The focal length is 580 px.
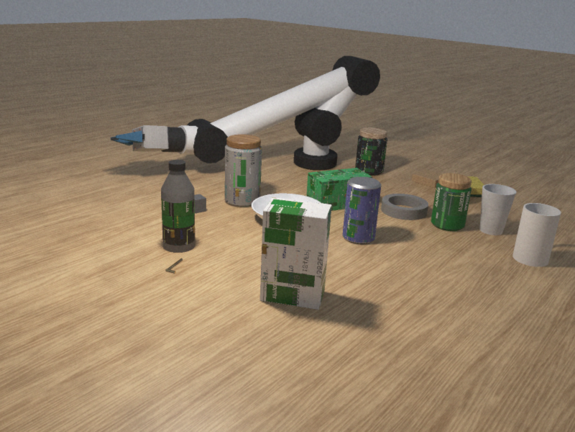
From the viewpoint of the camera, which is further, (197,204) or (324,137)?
(324,137)

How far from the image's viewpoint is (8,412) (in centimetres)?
66.9

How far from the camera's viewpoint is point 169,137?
4.586 feet

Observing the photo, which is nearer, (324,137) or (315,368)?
(315,368)

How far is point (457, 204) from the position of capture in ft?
3.94

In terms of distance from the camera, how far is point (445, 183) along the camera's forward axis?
1198 mm

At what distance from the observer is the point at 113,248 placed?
107.4 centimetres

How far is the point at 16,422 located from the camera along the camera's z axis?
656 millimetres

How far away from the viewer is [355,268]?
104.7cm

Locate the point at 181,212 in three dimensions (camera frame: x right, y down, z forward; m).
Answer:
(-0.192, -0.006, 1.043)

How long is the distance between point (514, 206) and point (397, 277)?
52.6 cm

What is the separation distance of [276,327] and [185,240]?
297 mm

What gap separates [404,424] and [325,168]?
38.15 inches

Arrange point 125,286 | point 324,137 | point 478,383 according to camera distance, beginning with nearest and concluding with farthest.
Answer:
point 478,383 < point 125,286 < point 324,137

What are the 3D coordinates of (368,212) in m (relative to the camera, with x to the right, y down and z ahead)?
(0.157, -0.006, 1.118)

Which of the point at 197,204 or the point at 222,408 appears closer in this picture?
the point at 222,408

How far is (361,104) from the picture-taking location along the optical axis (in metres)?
2.44

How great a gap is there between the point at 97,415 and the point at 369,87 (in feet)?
3.76

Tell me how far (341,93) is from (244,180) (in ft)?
1.46

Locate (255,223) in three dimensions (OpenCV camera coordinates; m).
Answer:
(-0.067, 0.016, 1.217)

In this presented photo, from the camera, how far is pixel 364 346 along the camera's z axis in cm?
82.6

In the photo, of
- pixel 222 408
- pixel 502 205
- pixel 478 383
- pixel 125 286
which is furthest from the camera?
pixel 502 205

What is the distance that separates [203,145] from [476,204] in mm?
684
